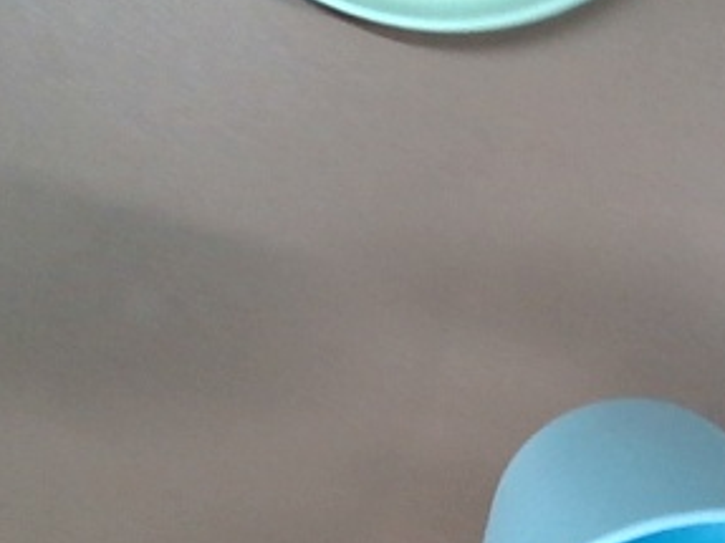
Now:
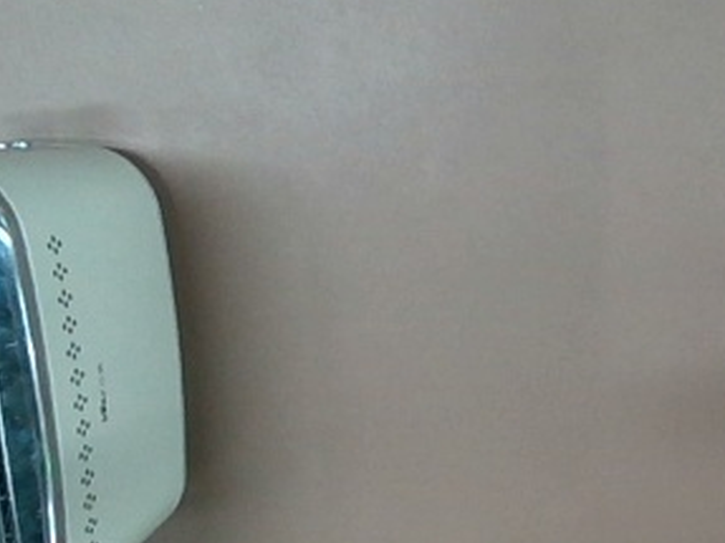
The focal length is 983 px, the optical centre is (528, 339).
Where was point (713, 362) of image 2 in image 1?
out of view
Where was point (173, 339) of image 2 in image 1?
out of view
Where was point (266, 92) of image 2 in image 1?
out of view
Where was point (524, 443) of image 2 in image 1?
out of view
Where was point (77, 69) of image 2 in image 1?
out of view
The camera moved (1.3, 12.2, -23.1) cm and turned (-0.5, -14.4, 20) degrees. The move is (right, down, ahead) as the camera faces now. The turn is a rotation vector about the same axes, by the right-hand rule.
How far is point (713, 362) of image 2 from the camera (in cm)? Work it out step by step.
In image 1: out of view, so can't triangulate
Depth by eye ≈ 61.7 cm
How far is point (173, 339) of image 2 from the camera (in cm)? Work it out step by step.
In image 1: out of view, so can't triangulate
Depth by eye ≈ 60.3 cm
